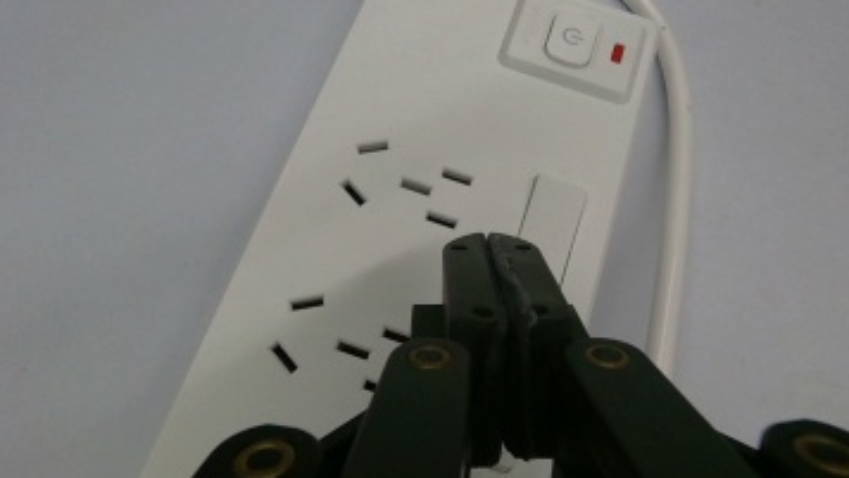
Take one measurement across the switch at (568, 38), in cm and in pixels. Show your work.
True size: about 1.3 cm
Endpoints: (549, 32), (592, 46)
Apparent size = sqrt((592 - 549)^2 + (46 - 32)^2) = 45 px
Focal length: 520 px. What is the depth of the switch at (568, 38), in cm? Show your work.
Depth = focal length * true size / apparent size = 520 * 1.3 / 45 = 15.0 cm
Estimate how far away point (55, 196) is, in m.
0.152
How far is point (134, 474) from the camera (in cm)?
13.3
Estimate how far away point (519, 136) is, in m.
0.138
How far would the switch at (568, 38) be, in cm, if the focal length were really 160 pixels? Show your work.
Depth = focal length * true size / apparent size = 160 * 1.3 / 45 = 4.6 cm
